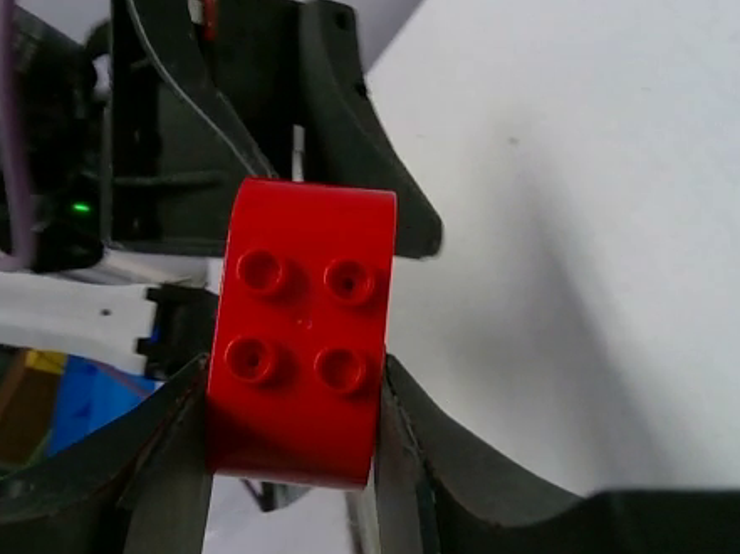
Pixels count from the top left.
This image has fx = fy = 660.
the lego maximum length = 58mm
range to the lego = 124mm
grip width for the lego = 32mm
